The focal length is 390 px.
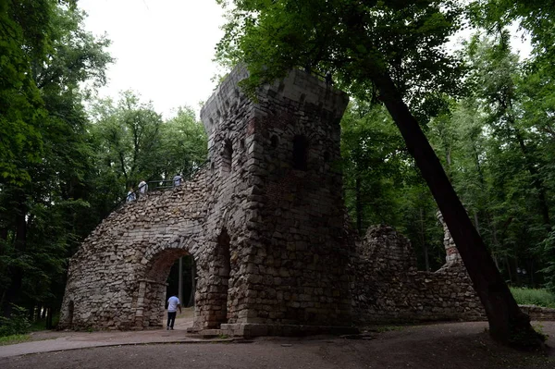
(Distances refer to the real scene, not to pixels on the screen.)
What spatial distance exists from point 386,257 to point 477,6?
356 inches

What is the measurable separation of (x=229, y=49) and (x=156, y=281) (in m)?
9.47

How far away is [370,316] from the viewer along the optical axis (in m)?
13.5

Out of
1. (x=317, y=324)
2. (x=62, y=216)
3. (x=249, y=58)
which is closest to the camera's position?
(x=249, y=58)

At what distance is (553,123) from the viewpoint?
18.3m

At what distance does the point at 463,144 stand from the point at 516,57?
6054 mm

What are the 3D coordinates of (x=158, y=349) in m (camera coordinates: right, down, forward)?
(-2.27, 3.14, 7.50)

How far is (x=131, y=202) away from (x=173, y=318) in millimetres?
5298

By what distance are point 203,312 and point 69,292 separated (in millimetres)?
9970

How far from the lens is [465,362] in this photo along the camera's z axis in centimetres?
711

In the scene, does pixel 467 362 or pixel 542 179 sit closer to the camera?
pixel 467 362

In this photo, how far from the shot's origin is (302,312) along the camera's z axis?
32.7 ft

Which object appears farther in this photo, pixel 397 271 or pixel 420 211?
pixel 420 211

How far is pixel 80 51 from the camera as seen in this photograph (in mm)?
20188

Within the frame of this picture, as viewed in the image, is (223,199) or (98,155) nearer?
(223,199)

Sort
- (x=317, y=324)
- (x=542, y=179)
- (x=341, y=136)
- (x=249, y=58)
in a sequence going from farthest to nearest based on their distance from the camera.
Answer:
(x=542, y=179)
(x=341, y=136)
(x=317, y=324)
(x=249, y=58)

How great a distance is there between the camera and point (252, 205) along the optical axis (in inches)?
395

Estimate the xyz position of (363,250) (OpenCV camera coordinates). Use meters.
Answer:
(3.38, 2.57, 15.37)

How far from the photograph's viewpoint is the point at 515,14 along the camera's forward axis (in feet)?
27.8

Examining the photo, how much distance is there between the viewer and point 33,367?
600 cm

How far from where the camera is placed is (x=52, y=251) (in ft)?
71.2

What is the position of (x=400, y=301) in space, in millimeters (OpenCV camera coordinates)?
(4432, 4248, 14211)

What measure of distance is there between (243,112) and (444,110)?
17.9 feet
